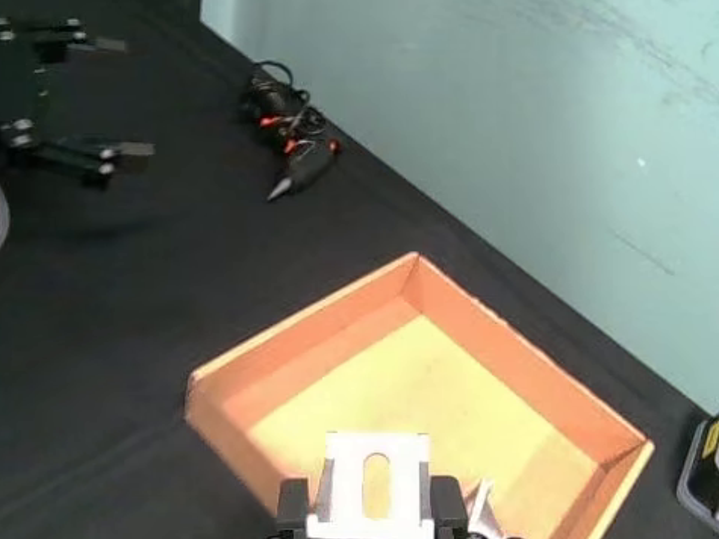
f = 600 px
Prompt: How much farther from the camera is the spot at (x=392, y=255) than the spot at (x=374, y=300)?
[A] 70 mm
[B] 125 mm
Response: A

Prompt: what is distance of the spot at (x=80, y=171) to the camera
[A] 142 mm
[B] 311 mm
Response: B

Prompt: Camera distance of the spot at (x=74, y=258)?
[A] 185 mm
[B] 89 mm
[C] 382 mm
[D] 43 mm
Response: C

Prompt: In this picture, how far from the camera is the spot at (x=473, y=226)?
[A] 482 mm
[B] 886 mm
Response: B

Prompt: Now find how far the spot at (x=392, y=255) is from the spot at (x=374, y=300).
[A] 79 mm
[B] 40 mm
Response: A

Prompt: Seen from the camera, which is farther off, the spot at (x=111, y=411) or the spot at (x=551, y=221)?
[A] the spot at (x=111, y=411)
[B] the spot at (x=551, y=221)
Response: B

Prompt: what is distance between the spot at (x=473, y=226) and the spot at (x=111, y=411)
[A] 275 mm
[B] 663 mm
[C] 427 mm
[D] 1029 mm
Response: B

